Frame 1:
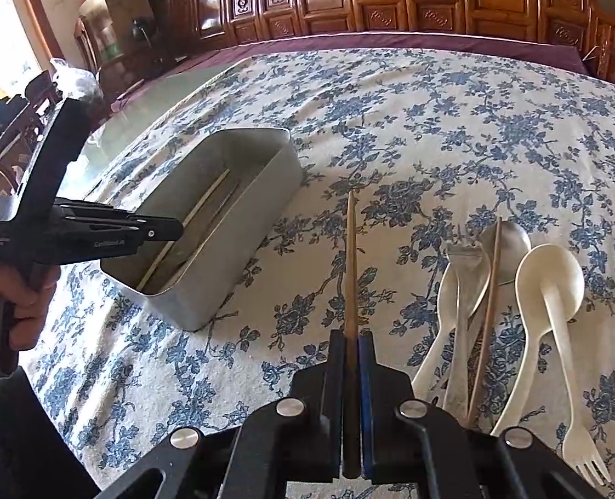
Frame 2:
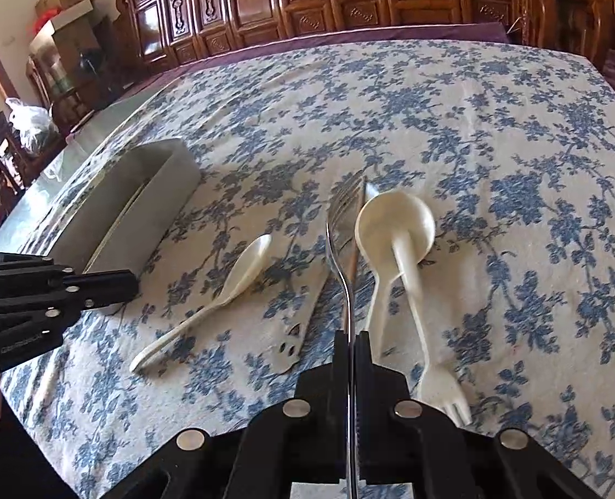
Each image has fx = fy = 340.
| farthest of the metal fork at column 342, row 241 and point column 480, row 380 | The metal fork at column 342, row 241. |
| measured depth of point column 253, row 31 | 126.2 centimetres. |
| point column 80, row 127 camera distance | 138.7 centimetres. |
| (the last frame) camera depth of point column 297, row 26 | 117.7 centimetres. |
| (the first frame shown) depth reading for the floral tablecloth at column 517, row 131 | 32.5 centimetres. |
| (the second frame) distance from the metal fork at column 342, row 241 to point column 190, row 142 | 33.2 centimetres. |
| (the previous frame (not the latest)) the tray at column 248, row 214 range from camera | 28.0 centimetres. |
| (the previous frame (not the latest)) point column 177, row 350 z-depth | 25.5 centimetres. |
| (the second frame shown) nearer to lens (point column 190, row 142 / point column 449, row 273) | Point column 449, row 273. |
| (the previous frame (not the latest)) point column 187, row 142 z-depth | 50.7 centimetres. |
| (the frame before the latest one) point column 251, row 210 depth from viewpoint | 28.2 centimetres. |
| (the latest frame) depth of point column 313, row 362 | 20.4 centimetres. |
